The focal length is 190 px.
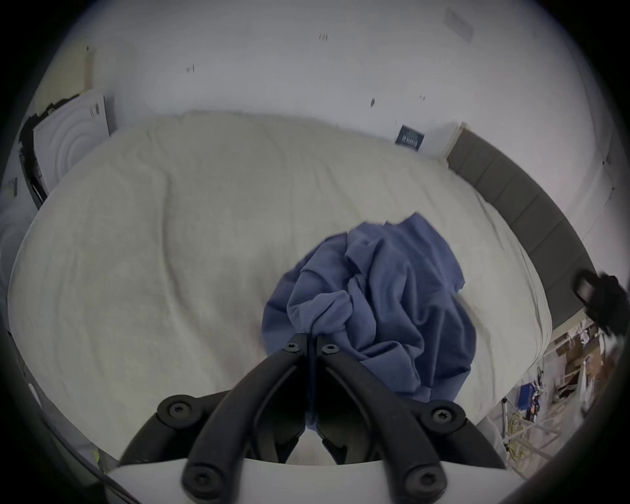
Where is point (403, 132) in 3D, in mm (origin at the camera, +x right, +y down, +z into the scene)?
(520, -714, 876)

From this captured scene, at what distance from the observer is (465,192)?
65.0 cm

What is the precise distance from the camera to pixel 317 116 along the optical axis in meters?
0.813

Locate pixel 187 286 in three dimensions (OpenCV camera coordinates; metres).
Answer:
(-0.149, 0.040, 0.184)

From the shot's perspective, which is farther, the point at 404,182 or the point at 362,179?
the point at 404,182

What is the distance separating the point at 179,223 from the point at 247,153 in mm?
263

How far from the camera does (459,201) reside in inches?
21.92

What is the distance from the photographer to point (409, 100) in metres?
0.717

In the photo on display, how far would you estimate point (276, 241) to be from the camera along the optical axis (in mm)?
256

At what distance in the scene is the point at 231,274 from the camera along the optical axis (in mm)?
210

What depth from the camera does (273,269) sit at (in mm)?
229

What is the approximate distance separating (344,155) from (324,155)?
0.072 metres

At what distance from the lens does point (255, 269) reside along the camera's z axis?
0.222 metres

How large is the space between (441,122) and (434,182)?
0.652 metres

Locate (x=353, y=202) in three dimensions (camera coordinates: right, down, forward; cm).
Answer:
(7.6, -10.1, 35.6)

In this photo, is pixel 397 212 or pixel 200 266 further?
pixel 397 212

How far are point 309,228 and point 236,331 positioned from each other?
0.180 meters

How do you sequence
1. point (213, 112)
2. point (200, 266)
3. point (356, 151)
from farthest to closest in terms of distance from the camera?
point (213, 112), point (356, 151), point (200, 266)

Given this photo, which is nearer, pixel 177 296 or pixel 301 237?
pixel 177 296

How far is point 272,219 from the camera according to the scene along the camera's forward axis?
0.913 feet

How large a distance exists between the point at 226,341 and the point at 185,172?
34.0 centimetres

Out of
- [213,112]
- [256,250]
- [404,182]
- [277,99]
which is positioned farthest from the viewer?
[277,99]

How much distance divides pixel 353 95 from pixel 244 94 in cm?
55.1
